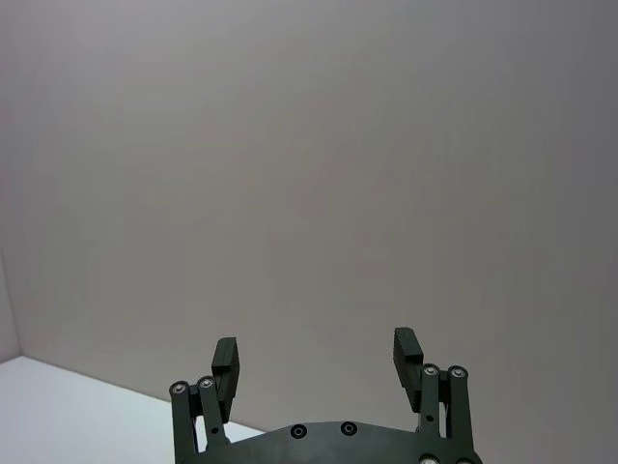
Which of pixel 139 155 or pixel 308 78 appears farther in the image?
pixel 139 155

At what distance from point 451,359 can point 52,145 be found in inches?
25.21

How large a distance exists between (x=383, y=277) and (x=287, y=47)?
0.250 metres

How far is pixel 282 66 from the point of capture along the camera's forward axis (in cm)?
38.9

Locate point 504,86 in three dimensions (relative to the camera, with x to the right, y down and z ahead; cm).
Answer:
(15.6, -11.5, 29.8)

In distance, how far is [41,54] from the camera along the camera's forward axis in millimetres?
559

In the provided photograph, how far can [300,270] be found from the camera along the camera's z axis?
0.420 m

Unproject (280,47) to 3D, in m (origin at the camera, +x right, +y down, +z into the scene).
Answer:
(-0.027, -0.188, 0.385)

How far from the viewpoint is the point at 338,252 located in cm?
39.4

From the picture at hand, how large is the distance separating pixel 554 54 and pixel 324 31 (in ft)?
0.640

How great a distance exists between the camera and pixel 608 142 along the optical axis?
27.2 cm

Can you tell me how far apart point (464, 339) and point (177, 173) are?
1.241ft

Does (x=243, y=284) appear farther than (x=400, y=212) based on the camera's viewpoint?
Yes

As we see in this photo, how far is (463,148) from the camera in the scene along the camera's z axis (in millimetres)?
320

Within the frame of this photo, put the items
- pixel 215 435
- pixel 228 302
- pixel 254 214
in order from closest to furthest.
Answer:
pixel 215 435 → pixel 254 214 → pixel 228 302

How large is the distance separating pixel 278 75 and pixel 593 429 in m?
0.423

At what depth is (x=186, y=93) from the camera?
450 mm

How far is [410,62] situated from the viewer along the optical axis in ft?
1.079

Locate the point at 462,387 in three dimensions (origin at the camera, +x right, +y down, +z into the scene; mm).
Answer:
(56, 56, 136)

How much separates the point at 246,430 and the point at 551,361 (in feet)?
1.190

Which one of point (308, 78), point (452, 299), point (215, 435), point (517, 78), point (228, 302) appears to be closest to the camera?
point (215, 435)

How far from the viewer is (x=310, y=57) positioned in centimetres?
37.3

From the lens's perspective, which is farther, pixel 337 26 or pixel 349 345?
pixel 349 345
